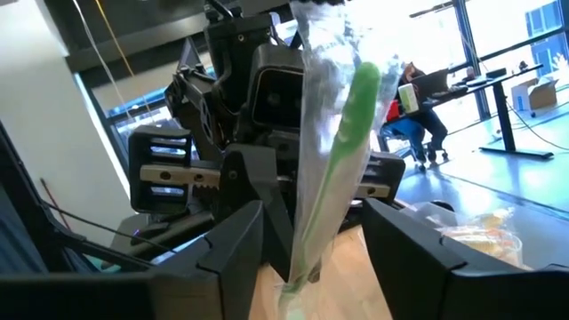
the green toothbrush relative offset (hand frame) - 0.6 cm right / 3.2 cm up / 1.9 cm back
